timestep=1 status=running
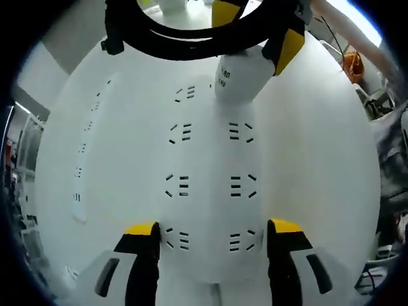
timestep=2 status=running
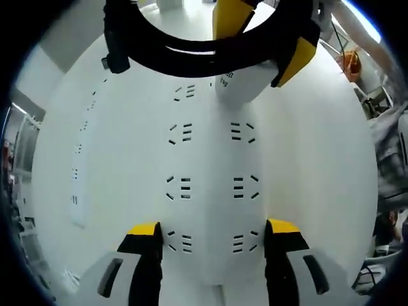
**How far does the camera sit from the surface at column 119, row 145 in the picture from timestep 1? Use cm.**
15.2 cm

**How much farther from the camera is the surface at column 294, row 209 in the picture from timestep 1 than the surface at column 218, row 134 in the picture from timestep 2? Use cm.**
2.3 cm

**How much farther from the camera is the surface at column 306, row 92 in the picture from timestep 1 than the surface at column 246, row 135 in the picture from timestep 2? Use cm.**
5.5 cm

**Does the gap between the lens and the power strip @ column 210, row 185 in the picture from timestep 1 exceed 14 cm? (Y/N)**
N

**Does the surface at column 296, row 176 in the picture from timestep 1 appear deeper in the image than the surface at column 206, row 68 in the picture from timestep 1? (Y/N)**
N

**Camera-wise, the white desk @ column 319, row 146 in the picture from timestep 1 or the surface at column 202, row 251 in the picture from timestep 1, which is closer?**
The surface at column 202, row 251 in the picture from timestep 1

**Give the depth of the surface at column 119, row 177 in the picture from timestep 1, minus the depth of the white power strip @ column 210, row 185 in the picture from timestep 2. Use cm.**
4.9 cm

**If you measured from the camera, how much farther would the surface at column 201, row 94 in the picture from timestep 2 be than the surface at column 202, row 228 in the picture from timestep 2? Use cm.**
2.1 cm

